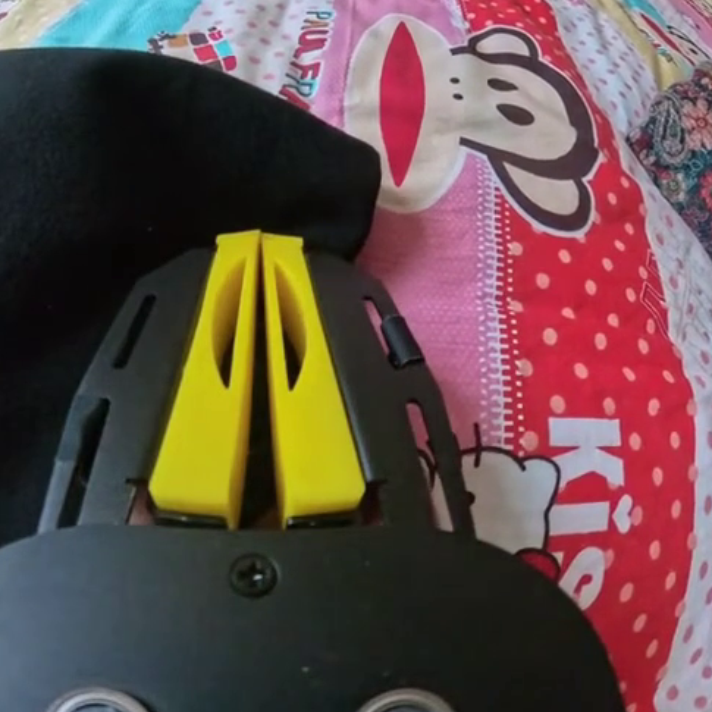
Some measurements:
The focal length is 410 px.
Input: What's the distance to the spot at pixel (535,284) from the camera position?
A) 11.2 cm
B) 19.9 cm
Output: B
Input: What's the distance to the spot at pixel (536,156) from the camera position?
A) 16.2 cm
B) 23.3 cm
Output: B
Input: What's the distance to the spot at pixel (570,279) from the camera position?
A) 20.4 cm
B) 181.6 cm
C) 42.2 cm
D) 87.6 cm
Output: A
